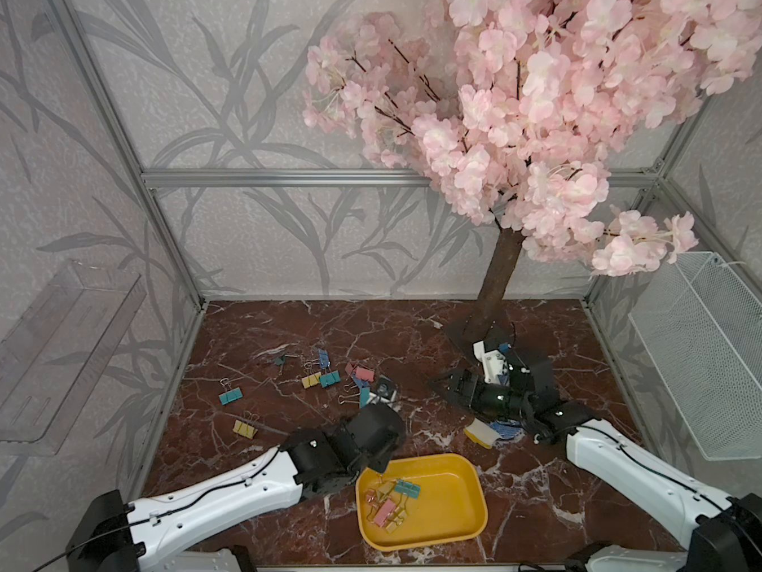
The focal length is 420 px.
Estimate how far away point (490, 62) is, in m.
0.434
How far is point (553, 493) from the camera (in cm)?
87.5
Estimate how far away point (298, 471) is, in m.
0.506
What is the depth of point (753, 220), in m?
0.750
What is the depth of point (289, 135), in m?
0.916
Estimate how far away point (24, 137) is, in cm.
67.3
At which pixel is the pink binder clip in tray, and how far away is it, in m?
(382, 515), 0.801 m
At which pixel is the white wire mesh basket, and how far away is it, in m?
(756, 397), 0.602 m
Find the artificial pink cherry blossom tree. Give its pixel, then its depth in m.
(503, 112), 0.481 m
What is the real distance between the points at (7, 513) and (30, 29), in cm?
78.3
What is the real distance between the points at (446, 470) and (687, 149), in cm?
86.3
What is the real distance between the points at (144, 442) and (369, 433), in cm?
72.1
